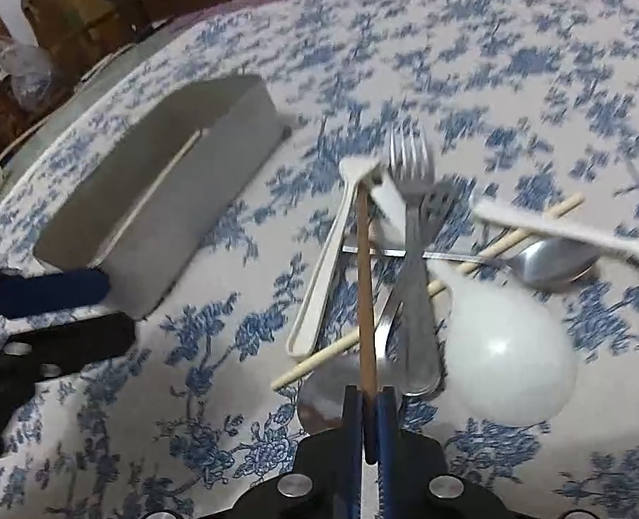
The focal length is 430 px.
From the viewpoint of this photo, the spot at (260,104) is 31.3 cm away.
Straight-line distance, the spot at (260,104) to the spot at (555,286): 24.2 cm.
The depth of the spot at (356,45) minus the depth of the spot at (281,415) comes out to 24.7 cm.
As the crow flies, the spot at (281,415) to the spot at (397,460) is 11.2 cm.
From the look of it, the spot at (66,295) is 17.3 cm from the camera.
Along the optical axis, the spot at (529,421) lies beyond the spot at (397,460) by 6.1 cm.
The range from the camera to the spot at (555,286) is 18.2 cm.
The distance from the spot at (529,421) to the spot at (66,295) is 20.7 cm.
